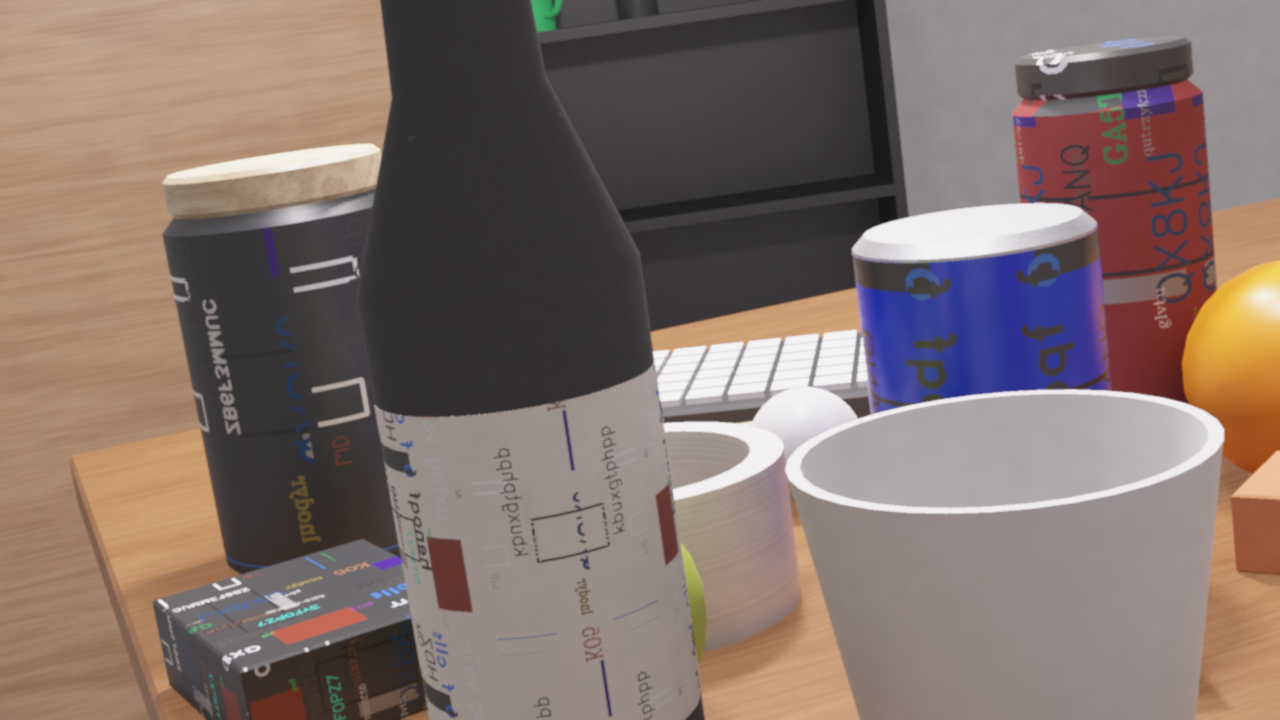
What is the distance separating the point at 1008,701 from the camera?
0.338 m

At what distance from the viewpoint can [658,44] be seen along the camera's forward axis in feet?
8.532

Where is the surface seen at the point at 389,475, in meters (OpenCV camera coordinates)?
(-0.052, 0.024, 0.357)

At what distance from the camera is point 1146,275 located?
605 millimetres

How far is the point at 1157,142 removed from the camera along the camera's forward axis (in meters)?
0.596

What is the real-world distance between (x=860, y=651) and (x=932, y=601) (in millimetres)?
28

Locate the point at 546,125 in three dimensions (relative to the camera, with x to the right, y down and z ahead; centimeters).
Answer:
(-1.9, -4.7, 34.2)

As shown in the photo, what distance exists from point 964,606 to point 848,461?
7.1 cm

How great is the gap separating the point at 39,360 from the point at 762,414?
1161 mm

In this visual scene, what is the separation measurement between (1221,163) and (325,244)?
12.127 feet

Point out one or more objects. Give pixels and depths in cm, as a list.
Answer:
- box (297,640): 48.0 cm

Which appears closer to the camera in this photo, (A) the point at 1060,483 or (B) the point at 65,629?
(A) the point at 1060,483

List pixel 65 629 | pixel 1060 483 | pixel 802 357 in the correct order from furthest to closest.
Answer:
pixel 65 629 → pixel 802 357 → pixel 1060 483

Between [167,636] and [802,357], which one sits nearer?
[167,636]

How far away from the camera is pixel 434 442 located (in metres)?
0.341

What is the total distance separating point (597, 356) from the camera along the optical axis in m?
0.340

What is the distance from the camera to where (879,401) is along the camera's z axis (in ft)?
1.723

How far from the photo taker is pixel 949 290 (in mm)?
495
